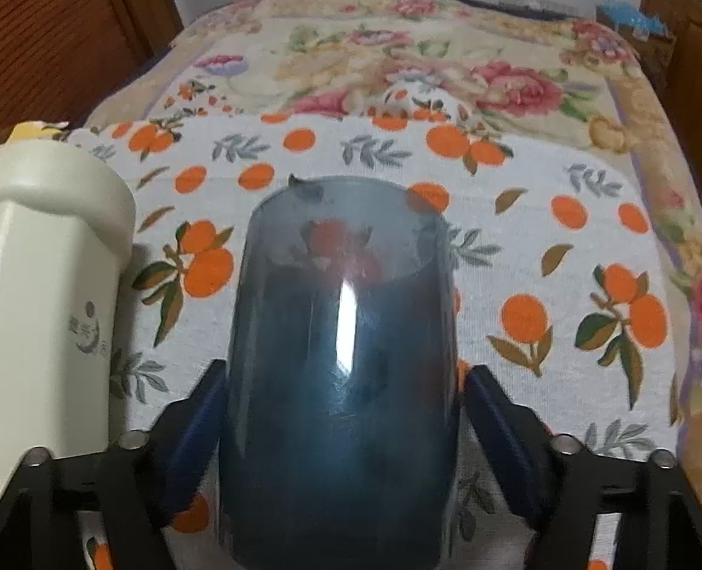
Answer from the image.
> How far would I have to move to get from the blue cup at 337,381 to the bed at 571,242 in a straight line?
5.4 inches.
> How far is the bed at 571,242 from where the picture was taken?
6.1 inches.
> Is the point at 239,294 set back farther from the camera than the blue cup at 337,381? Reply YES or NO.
YES.
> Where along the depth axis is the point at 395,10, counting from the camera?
33.6 inches.
